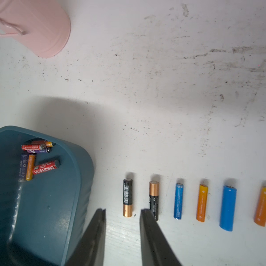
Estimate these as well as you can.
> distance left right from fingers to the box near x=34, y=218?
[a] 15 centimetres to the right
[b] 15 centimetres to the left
b
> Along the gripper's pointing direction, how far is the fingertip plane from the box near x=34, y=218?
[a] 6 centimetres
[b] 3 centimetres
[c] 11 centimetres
c
